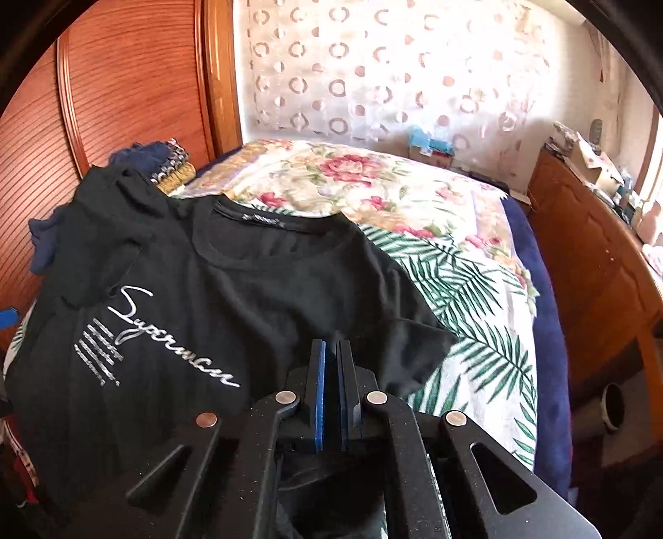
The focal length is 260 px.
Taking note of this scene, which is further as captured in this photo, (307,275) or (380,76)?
(380,76)

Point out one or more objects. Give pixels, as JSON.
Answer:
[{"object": "wooden wardrobe", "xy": [124, 83]}]

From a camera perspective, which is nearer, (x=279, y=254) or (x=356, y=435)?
(x=356, y=435)

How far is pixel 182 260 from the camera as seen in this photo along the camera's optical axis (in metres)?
0.277

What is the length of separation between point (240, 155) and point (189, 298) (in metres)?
1.069

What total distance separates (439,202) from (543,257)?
0.957 meters

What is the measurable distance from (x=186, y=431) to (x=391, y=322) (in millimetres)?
176

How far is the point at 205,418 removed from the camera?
0.067 meters

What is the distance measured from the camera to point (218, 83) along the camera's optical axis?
1447mm

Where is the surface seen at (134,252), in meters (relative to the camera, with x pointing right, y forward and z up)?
(-0.253, 0.264, 0.040)

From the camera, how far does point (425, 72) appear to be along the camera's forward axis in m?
1.203

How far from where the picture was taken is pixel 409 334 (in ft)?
0.672

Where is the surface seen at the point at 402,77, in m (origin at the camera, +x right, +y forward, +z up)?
(0.463, 1.282, 1.358)

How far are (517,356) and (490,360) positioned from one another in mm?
37

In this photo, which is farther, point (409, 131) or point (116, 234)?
point (409, 131)

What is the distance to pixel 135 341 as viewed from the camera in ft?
0.661

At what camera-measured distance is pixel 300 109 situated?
167.8 cm

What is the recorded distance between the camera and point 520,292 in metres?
0.257
